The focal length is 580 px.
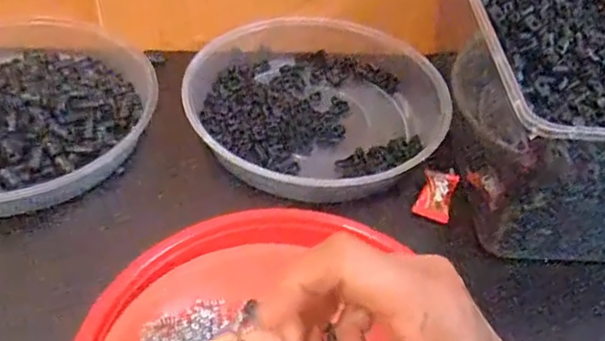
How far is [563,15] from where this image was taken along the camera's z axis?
1.707 ft

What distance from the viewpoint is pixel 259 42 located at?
1.959 feet

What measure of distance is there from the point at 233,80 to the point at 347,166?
0.152 metres

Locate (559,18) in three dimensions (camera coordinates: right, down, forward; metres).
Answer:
(0.228, -0.135, 0.515)

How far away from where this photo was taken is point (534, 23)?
1.664 ft

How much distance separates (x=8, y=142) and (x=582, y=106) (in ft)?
1.418

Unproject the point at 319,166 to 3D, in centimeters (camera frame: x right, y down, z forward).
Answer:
(1.4, -0.3, 48.3)

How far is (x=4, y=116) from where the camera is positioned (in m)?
0.471

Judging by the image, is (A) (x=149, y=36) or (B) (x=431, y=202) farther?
(A) (x=149, y=36)

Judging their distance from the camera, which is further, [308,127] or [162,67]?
[162,67]

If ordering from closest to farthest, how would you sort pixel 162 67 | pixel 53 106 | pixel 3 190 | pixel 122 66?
pixel 3 190 < pixel 53 106 < pixel 122 66 < pixel 162 67

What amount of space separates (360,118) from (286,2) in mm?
165

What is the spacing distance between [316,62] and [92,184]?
0.850 ft

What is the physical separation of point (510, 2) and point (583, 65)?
0.285 feet

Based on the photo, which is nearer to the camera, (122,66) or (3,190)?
(3,190)

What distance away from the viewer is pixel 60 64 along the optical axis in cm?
55.3

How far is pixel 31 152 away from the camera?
1.453 feet

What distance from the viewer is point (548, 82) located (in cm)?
49.1

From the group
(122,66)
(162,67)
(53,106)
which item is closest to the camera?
(53,106)

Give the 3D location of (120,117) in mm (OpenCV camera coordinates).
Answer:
(-156, -46, 498)

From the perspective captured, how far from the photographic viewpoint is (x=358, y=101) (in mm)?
558

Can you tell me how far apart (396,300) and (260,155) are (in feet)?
0.987

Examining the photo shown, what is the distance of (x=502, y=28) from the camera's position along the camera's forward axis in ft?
1.667
